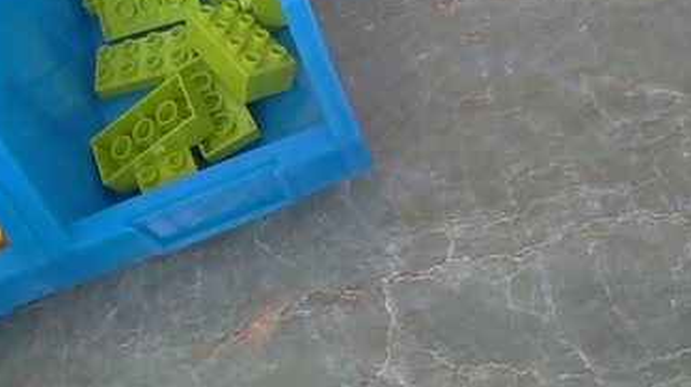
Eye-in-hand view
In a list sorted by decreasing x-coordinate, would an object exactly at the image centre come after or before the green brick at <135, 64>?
before
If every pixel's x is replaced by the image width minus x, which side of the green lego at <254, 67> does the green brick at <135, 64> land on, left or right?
right
